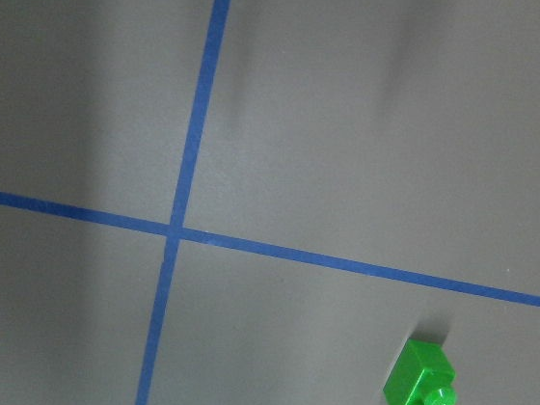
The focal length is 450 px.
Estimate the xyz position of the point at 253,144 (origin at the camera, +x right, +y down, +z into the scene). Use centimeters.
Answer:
(-1.2, -4.1, 31.5)

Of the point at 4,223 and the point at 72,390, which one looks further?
the point at 72,390

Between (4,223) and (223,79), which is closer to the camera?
(223,79)

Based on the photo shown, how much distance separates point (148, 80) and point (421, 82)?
18.5cm

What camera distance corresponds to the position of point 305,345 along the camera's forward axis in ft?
1.270

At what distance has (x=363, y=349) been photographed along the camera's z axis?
39.3 cm

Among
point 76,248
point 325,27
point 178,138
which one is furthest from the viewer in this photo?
point 76,248

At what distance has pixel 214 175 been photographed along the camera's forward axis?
32.3 cm

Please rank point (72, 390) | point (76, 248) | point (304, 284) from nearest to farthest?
point (76, 248) → point (304, 284) → point (72, 390)

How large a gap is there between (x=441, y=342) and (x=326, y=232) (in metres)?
0.158

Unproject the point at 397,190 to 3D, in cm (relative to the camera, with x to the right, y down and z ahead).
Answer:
(9.7, -0.9, 33.6)

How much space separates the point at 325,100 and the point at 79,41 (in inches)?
6.40

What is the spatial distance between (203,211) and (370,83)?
15.0 centimetres

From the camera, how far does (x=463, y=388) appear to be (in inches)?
16.45

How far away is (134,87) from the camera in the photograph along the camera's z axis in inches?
11.64

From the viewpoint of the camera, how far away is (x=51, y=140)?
30.6 cm

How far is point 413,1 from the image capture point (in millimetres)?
285

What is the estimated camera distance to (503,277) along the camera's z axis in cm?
37.2

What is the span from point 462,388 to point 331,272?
18.8cm

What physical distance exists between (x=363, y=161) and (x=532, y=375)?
0.928ft

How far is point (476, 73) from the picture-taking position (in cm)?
30.5

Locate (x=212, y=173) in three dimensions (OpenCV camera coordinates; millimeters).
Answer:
(-41, -21, 322)

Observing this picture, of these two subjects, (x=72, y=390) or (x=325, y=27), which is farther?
(x=72, y=390)
